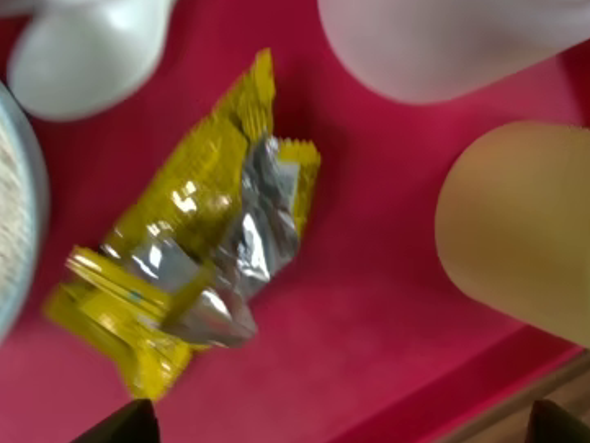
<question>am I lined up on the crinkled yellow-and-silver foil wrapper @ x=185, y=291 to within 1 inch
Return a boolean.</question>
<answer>False</answer>
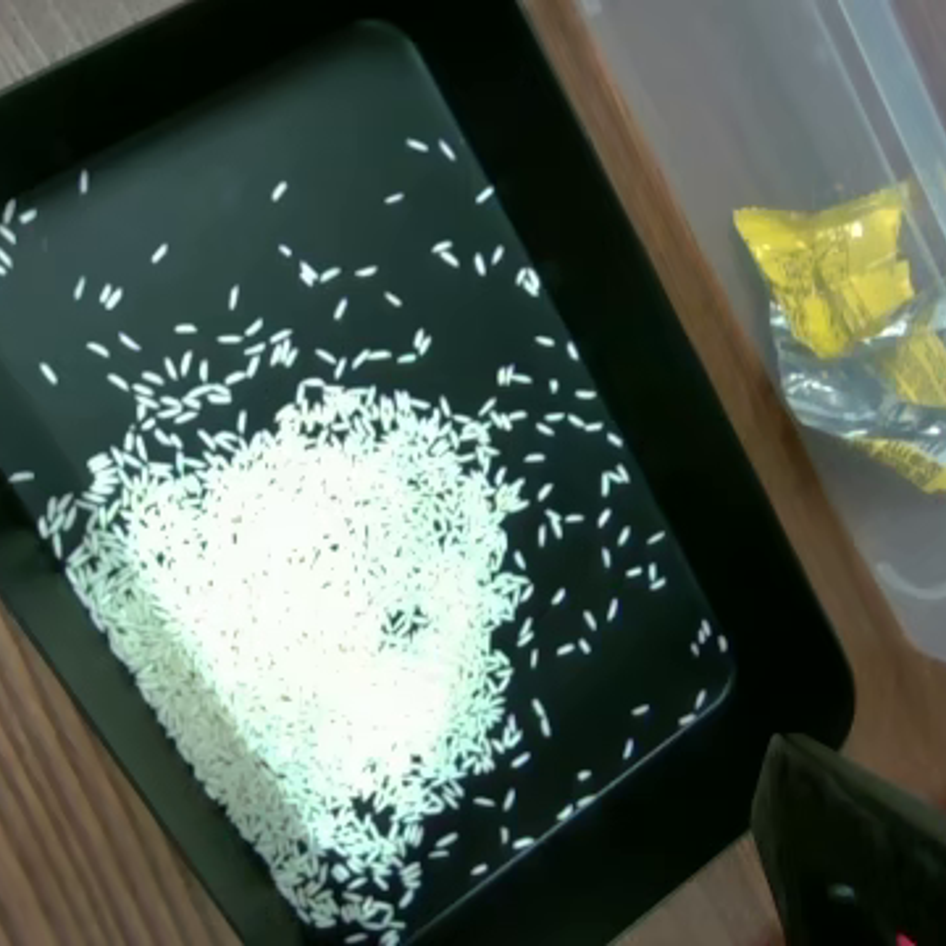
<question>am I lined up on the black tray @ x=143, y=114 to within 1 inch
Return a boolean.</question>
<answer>False</answer>
